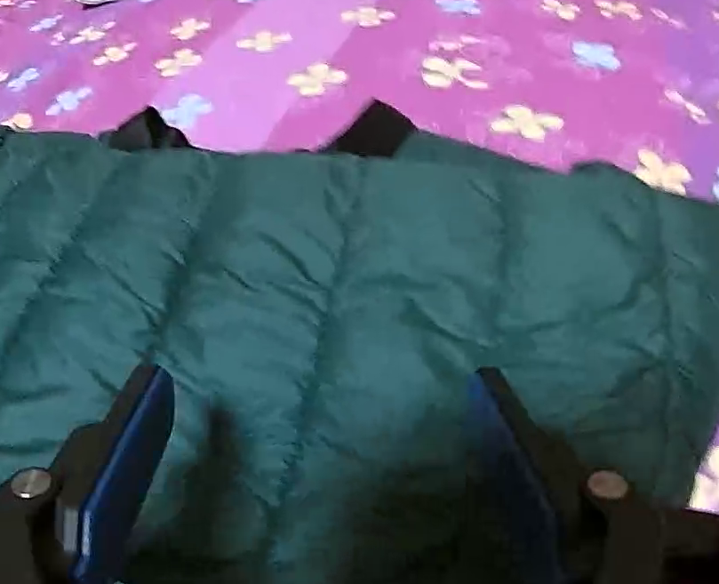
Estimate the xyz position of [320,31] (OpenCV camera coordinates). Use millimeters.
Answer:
(-29, -206, 396)

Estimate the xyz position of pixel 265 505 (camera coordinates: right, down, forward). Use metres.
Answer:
(-0.023, 0.056, 0.132)

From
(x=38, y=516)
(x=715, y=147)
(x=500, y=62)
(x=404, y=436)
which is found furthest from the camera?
(x=500, y=62)

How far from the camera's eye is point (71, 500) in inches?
2.79

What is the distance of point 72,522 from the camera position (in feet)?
0.223

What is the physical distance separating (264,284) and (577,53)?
0.315 metres

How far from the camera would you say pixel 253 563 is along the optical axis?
4.87 inches

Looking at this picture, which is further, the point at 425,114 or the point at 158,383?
the point at 425,114

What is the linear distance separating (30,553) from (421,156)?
8.74 inches

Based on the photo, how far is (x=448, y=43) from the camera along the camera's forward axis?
368 millimetres

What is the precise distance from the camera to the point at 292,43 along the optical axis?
1.273 feet

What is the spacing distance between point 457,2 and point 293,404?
0.397 metres

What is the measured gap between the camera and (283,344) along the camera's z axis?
155 millimetres

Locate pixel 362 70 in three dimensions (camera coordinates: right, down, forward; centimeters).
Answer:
(0.3, -15.2, 35.3)

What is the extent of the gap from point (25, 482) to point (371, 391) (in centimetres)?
9.3

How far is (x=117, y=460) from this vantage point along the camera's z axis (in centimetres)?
8.4

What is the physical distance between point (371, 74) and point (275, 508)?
0.986 ft

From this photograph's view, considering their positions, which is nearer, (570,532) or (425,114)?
(570,532)

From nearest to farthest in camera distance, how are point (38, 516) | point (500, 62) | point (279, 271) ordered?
point (38, 516), point (279, 271), point (500, 62)

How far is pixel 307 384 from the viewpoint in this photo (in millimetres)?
149

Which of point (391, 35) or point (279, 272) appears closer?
point (279, 272)

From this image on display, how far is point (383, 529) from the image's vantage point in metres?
0.127
